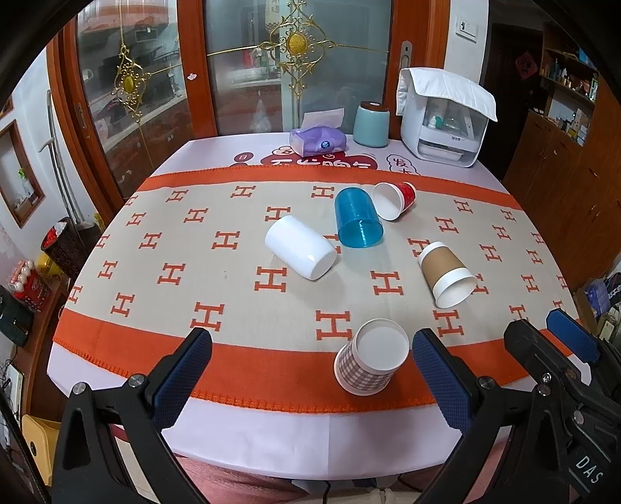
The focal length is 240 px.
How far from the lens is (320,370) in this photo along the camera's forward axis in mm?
265

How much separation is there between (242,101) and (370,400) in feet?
2.950

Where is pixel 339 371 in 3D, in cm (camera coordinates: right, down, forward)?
(3.4, 12.5, 25.2)

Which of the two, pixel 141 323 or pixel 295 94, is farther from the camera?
pixel 295 94

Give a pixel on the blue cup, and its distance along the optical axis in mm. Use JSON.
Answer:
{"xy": [357, 221], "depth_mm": 354}

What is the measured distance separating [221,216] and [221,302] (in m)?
0.196

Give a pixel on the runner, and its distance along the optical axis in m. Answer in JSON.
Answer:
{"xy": [233, 217], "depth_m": 0.439}

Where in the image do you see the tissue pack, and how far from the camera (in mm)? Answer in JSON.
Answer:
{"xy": [318, 140], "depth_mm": 581}

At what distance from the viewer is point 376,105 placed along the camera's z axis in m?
0.585

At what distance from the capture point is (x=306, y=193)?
1.606 ft

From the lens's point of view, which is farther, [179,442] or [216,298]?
[216,298]

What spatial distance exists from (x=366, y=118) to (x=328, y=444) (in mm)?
751

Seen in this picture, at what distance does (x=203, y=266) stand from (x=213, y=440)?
0.866 feet

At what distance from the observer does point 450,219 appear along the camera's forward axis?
17.72 inches

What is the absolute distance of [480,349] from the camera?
0.269m

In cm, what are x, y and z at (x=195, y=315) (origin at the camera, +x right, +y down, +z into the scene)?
(-16.2, 7.5, 30.7)

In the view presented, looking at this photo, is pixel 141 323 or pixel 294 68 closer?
pixel 141 323

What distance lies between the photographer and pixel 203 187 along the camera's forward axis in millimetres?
512

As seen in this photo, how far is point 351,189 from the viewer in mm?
407

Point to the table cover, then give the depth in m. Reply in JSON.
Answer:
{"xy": [311, 163], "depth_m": 0.579}

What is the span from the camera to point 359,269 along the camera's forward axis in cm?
36.3
